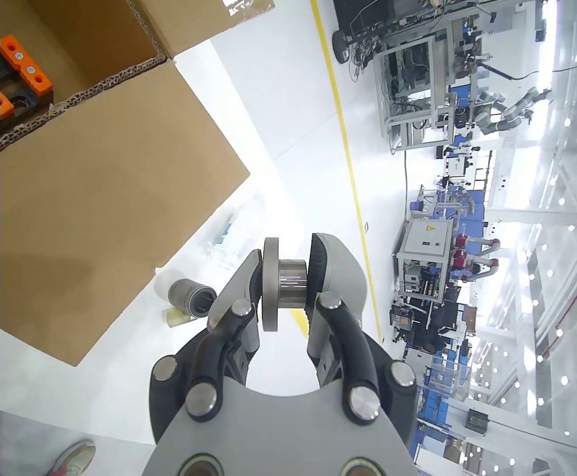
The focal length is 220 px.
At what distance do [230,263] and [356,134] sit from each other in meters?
2.606

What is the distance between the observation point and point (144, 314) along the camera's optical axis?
1.089ft

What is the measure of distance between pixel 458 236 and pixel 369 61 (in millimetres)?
3422

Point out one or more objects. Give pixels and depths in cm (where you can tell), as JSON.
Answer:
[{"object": "dark metal cylinder", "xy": [192, 295], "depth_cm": 32.5}, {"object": "clear bottle", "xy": [234, 230]}, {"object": "flanged metal bushing", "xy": [291, 279]}]

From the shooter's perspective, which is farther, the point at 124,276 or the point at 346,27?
the point at 346,27

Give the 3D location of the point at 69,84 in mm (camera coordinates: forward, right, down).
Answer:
(236, -262, -190)

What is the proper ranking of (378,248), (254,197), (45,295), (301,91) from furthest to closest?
(378,248) > (301,91) > (254,197) > (45,295)

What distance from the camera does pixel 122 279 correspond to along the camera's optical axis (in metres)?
0.163

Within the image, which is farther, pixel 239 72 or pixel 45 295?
pixel 239 72

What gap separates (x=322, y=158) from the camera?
201.3 centimetres

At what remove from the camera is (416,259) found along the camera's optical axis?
4073 millimetres

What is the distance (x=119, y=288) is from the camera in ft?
0.532

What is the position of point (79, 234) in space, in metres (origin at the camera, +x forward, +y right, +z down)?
(0.143, -0.141, -0.004)

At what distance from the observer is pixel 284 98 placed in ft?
5.046

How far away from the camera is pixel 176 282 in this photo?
361mm

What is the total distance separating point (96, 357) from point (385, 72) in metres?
4.256

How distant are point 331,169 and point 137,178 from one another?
2158 mm

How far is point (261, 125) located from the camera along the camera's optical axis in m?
1.404
